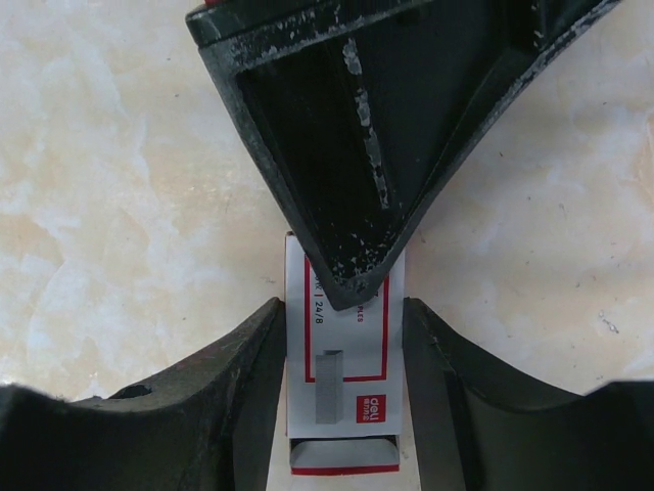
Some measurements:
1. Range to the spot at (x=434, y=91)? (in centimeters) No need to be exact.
9 cm
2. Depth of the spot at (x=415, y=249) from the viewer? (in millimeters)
151 mm
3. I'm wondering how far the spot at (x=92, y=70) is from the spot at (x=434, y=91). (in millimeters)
113 mm
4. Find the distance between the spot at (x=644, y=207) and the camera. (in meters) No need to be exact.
0.15 m
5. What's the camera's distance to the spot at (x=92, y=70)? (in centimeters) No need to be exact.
14 cm
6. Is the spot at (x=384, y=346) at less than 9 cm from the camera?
No
